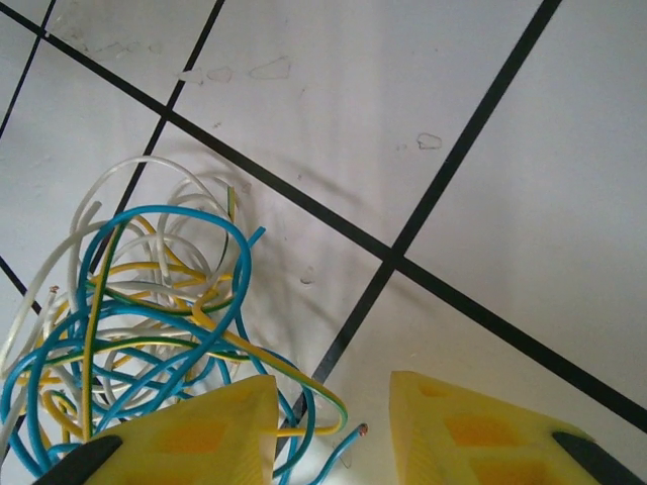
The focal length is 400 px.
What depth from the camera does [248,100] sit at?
0.420 feet

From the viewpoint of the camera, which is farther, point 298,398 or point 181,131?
point 181,131

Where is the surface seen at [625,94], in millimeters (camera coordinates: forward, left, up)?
(84, -64, 32)

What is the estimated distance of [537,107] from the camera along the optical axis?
9.1 centimetres

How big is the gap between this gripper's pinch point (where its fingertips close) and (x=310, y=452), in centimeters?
2.8

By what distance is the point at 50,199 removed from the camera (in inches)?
6.74

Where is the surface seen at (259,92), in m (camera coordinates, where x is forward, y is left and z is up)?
(0.126, 0.020, 0.049)

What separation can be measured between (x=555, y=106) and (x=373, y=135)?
0.142 feet

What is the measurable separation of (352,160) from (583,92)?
2.19 inches

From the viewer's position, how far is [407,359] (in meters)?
0.099

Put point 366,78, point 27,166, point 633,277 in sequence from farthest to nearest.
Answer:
point 27,166
point 366,78
point 633,277

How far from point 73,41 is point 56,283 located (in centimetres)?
10.5

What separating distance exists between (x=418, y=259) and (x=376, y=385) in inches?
1.34

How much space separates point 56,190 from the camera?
170mm

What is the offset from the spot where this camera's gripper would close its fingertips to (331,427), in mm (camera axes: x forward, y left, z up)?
(13, 0, -14)

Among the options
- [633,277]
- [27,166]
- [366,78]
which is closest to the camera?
[633,277]

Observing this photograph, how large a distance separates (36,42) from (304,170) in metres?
0.164

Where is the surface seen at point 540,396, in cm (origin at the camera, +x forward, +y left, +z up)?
(8.6, -4.7, -3.3)

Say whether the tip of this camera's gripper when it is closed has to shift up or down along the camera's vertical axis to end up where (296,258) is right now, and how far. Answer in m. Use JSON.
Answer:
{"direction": "up", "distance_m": 0.031}

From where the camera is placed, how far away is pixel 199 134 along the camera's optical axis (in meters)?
0.136

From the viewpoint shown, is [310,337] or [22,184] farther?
[22,184]

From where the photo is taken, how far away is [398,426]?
0.268 ft

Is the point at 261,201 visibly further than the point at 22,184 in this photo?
No

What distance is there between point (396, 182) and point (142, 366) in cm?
10.8

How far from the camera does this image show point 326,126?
0.115 m

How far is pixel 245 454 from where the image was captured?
2.42 inches

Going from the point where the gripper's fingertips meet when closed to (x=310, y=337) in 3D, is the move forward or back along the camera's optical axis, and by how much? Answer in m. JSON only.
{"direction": "forward", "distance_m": 0.019}
